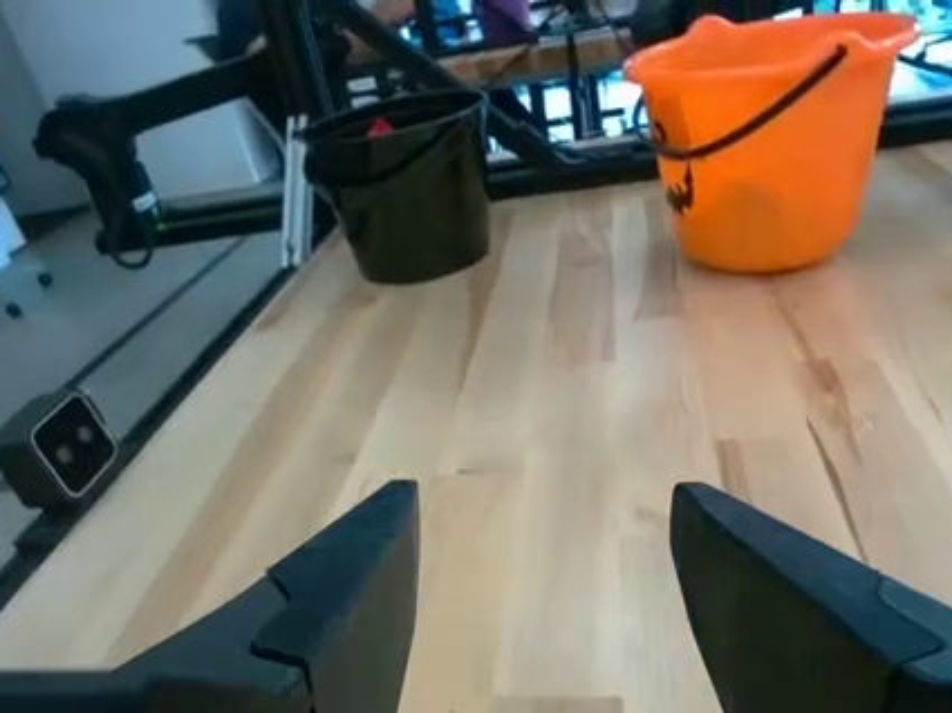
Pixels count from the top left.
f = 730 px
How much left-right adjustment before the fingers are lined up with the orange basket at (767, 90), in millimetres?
right by 130

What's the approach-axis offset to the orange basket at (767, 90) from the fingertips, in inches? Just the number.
12.5

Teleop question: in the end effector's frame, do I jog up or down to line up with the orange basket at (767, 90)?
up

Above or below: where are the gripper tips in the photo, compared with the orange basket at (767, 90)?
below

